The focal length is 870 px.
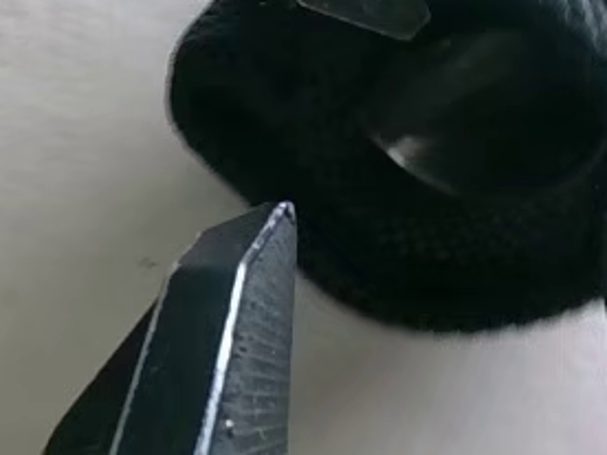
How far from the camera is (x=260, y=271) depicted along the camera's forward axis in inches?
3.18

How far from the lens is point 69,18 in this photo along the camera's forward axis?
0.616ft

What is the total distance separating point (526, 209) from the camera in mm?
138

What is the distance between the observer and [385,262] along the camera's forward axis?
14.9 cm

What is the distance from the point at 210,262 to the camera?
0.253ft

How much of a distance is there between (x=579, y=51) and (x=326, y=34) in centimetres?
4.0

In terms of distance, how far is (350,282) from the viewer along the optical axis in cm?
15.2

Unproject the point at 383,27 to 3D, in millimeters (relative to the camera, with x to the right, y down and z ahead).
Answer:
(12, -29, 127)

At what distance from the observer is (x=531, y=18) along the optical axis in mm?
124

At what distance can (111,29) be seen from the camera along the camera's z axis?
188 mm

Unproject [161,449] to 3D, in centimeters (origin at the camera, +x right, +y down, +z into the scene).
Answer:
(-1.0, 1.5, 6.2)

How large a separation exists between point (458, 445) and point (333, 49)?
0.07 metres

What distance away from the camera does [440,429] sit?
143mm

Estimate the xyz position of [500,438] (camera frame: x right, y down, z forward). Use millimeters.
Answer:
(33, 35, 144)
